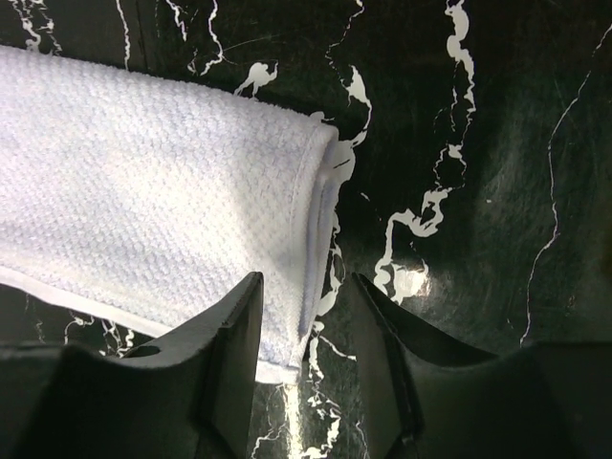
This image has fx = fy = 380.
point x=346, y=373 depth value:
19.5 cm
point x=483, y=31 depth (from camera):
12.9 cm
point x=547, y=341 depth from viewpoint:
16.0 cm
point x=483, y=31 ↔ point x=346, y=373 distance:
16.3 cm
